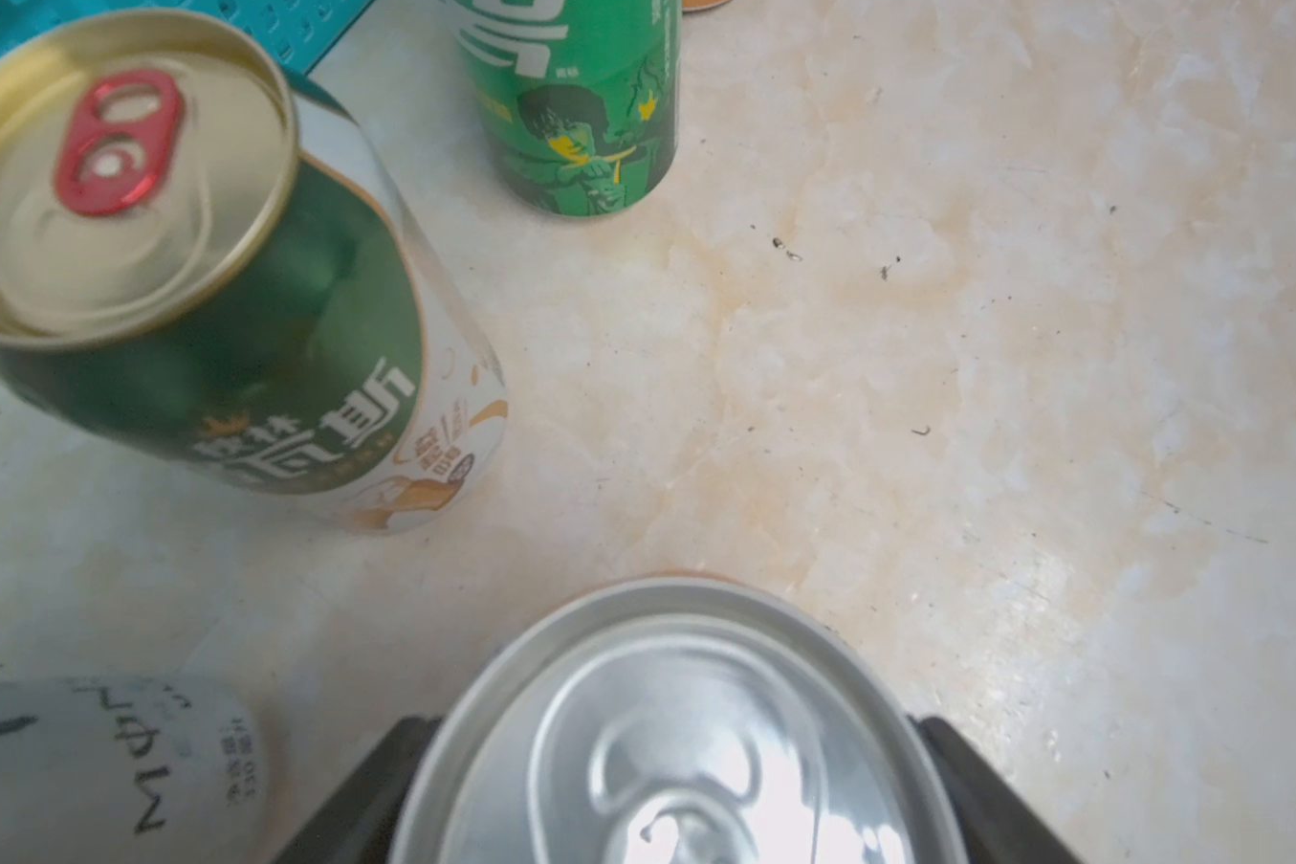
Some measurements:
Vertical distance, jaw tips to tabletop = 7.7 cm.
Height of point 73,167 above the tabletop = 11.3 cm.
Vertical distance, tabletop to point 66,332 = 11.1 cm.
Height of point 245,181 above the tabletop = 11.1 cm.
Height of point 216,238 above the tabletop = 11.1 cm.
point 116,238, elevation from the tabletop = 11.2 cm.
